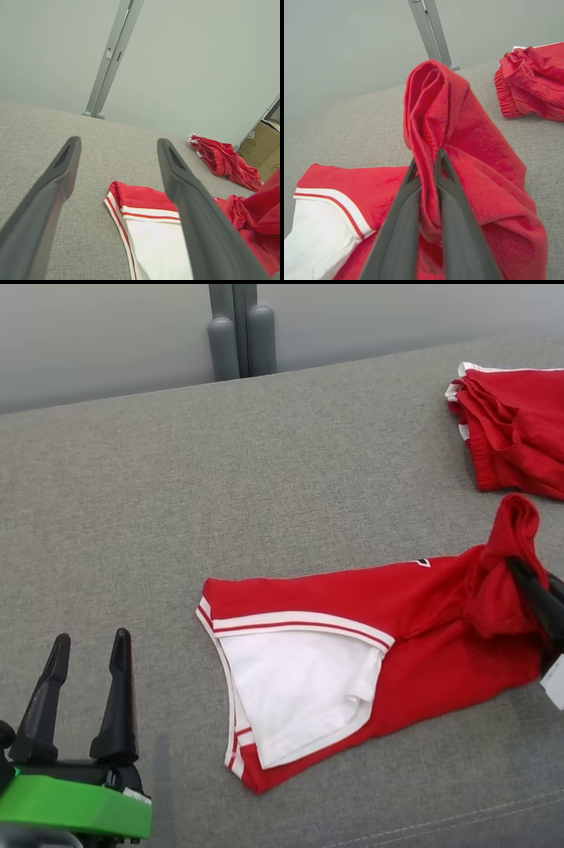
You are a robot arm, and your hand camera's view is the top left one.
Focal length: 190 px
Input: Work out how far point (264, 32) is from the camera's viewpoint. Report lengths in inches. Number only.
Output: 31
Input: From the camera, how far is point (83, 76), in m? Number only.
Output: 0.62
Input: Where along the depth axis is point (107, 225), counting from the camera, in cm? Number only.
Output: 22
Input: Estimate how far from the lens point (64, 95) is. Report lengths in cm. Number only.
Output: 64
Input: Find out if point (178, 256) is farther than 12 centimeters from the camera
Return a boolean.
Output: True
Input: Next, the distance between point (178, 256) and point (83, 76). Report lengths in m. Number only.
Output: 0.58
